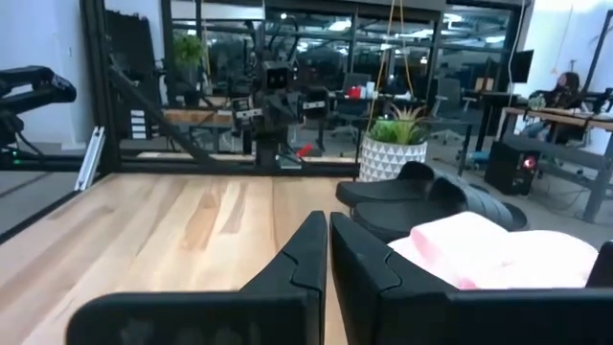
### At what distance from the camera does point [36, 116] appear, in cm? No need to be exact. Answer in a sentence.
Relative to the camera, point [36, 116] sits at a depth of 345 centimetres.

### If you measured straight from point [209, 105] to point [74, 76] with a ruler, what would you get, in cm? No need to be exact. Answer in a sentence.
Taking depth into account, point [209, 105] and point [74, 76] are 264 centimetres apart.

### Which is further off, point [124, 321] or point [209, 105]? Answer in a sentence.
Of point [124, 321] and point [209, 105], the one with the larger depth is point [209, 105].

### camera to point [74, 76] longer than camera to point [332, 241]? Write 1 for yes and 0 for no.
1

